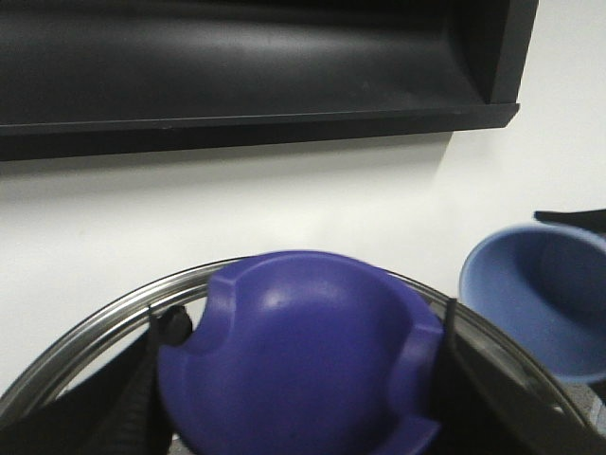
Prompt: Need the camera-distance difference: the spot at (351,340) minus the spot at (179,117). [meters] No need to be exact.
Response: My estimate is -0.21 meters.

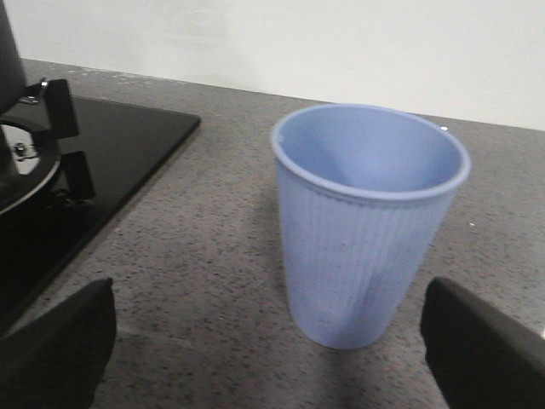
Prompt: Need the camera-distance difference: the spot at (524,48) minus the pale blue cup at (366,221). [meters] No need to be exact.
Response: My estimate is 0.26 meters.

